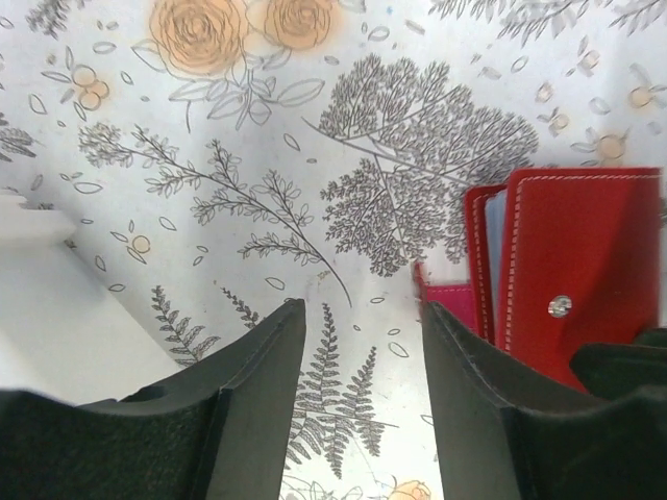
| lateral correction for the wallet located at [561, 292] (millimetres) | 74 right |
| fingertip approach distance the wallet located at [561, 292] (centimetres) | 1.6 |
